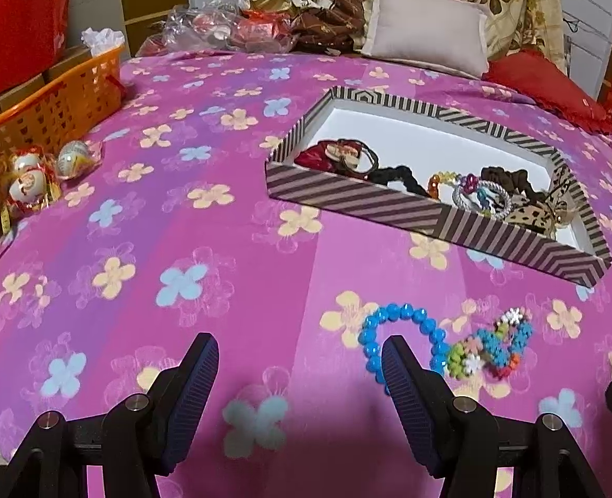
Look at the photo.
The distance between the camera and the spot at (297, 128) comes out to 0.311 m.
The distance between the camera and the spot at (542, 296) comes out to 0.212 m.
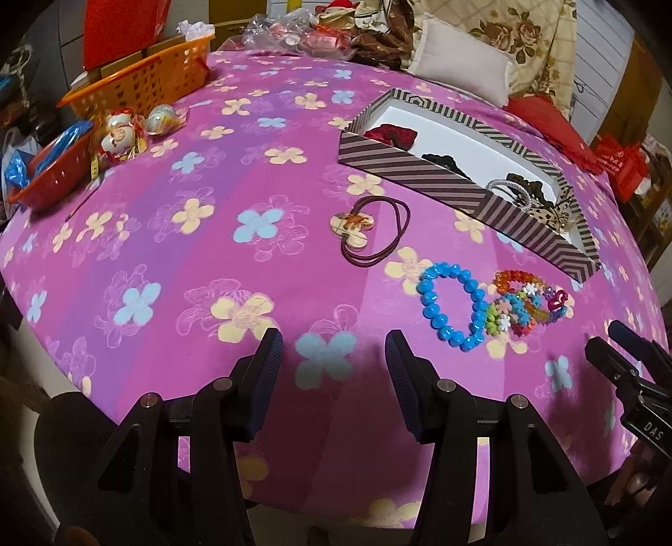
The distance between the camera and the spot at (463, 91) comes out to 0.669 m.
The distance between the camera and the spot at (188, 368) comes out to 0.130 m.
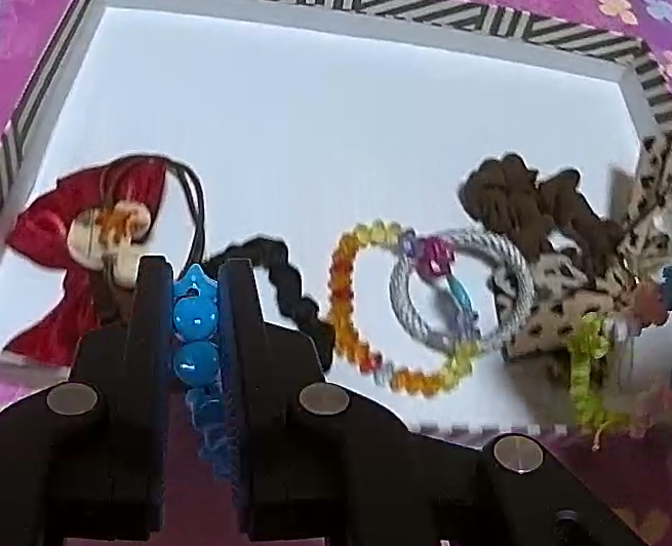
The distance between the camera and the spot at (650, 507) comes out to 0.241 m.
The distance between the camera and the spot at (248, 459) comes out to 0.080 m.
